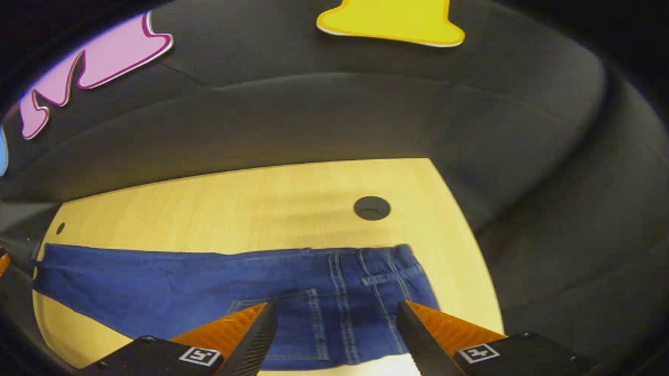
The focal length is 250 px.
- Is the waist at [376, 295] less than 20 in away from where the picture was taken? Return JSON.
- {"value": true}
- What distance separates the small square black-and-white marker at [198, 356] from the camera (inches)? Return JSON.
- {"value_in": 2.2}
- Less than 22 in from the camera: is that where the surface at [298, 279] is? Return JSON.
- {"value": true}
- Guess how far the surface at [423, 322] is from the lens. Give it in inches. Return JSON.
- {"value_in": 4.0}
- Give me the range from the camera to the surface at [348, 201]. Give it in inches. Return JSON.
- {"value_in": 13.5}
